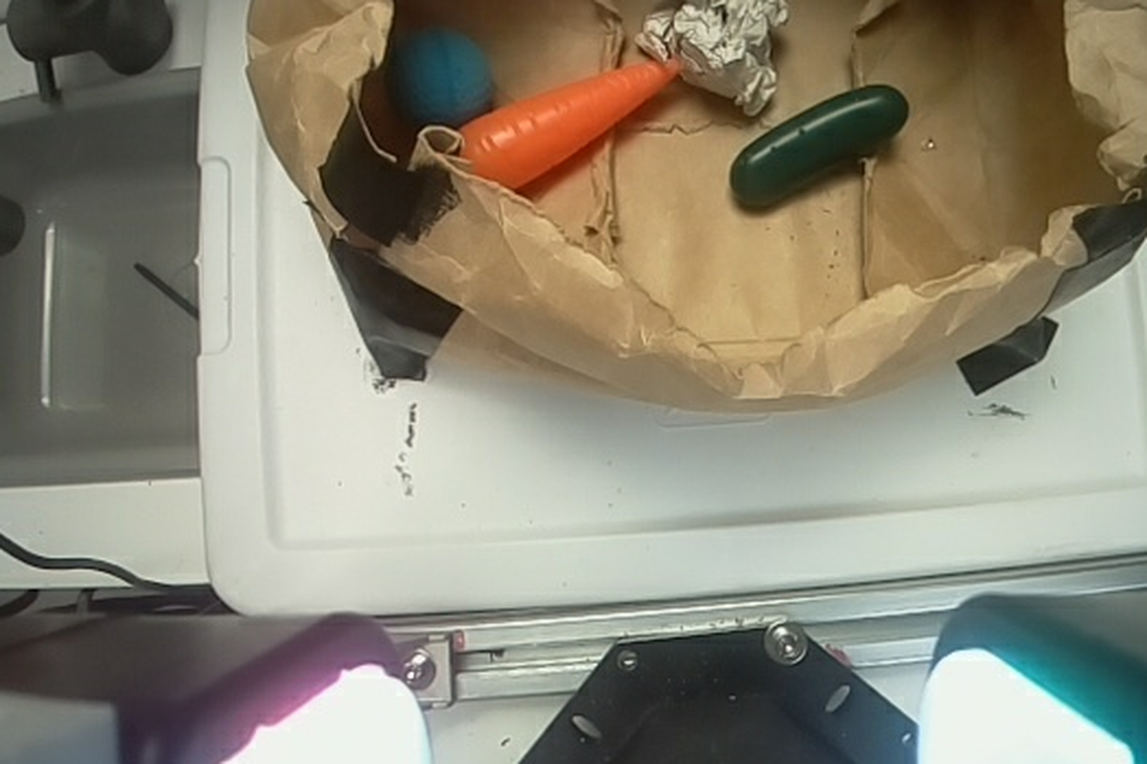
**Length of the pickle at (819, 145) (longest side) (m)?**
0.072

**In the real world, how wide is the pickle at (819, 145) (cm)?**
2.6

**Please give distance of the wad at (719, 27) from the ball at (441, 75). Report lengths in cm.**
10.7

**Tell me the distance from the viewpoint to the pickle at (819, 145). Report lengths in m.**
0.269

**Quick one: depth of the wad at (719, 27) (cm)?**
26.3

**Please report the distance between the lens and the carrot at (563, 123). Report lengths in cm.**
27.7

